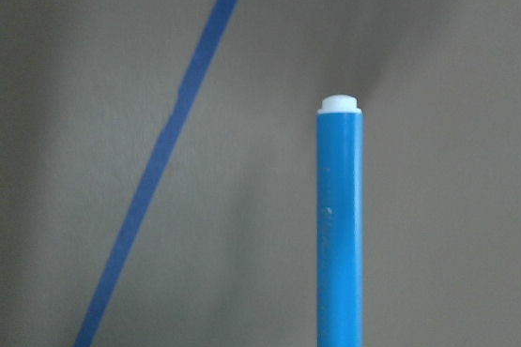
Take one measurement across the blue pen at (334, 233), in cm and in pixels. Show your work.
Physical size ≈ 1.3 cm
Edges: (317, 233), (361, 233)
Size in pixels = 361 − 317 = 44 px
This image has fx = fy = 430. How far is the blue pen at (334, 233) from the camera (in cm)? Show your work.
Depth = focal length × physical size / size in pixels = 430 × 1.3 / 44 = 12.7 cm
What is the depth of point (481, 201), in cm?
30.6
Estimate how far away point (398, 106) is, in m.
0.266
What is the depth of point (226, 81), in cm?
24.2
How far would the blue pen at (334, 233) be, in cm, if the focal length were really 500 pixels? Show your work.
Depth = focal length × physical size / size in pixels = 500 × 1.3 / 44 = 14.8 cm
